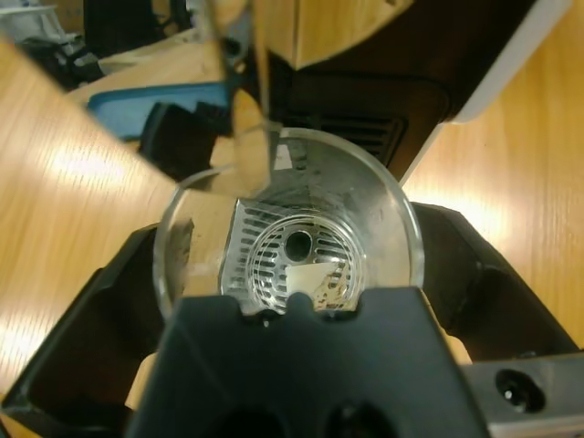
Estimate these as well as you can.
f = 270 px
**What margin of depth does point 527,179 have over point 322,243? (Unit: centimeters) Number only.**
3.7

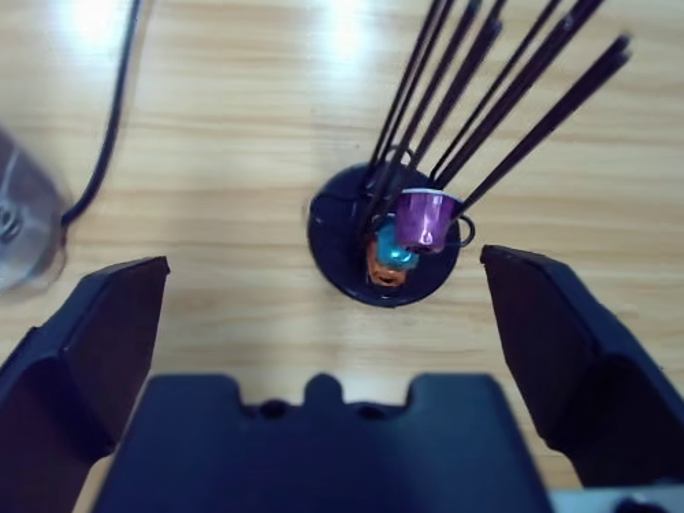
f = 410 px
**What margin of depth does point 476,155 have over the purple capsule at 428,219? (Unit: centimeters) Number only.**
13.9

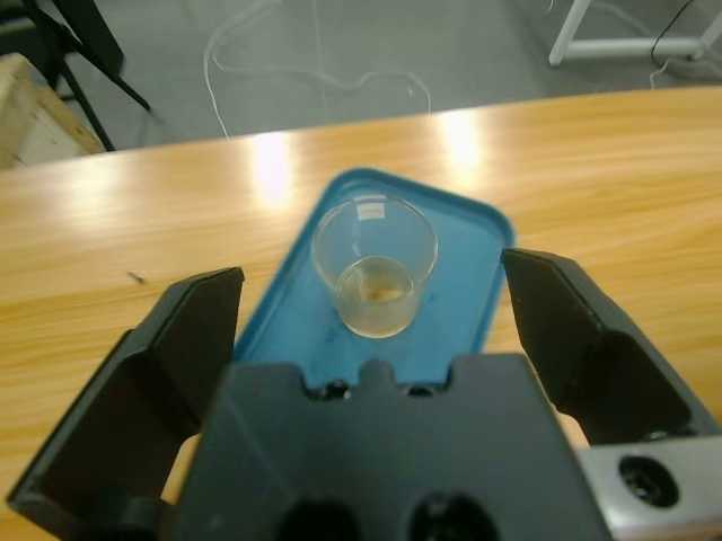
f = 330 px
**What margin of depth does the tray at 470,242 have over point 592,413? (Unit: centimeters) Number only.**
20.7

